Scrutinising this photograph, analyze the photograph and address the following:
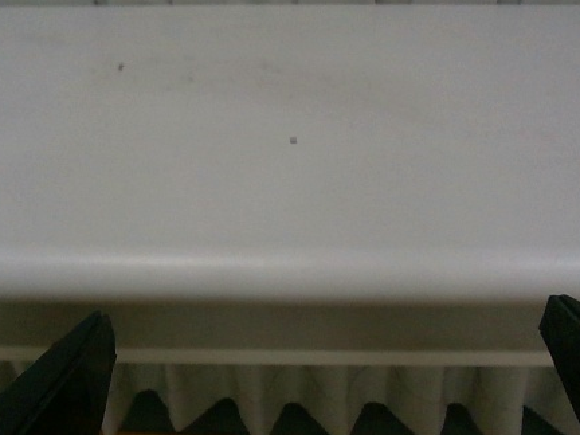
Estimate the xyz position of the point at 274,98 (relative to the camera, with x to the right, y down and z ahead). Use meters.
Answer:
(-0.013, -0.098, 0.437)

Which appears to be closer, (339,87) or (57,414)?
(57,414)

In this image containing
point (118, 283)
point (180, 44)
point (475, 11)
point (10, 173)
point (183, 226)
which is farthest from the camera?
point (475, 11)

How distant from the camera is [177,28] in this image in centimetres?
54.7

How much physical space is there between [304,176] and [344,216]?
4.8 cm

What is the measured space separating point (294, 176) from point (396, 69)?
206 millimetres

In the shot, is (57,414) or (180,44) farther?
(180,44)

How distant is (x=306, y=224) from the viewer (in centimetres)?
30.1

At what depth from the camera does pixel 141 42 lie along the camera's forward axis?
52.0 centimetres

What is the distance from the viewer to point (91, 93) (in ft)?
1.456

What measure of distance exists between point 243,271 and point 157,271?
42mm

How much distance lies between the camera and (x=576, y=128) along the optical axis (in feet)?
1.337

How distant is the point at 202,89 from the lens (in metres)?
0.451

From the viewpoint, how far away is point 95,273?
258mm

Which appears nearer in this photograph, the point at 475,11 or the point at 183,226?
the point at 183,226

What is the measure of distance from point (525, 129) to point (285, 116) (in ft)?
0.591

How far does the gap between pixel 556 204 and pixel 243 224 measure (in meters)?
0.186

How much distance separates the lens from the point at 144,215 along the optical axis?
305 mm

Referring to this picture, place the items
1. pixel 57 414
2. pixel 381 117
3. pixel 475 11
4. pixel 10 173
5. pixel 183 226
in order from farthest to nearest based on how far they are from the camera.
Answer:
pixel 475 11
pixel 381 117
pixel 10 173
pixel 183 226
pixel 57 414

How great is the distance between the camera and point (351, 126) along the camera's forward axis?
40.0cm

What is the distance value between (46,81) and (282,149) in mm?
241

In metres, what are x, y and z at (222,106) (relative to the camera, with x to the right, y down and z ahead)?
(-0.055, -0.089, 0.426)

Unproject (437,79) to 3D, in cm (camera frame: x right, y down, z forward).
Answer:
(12.8, -12.1, 47.0)
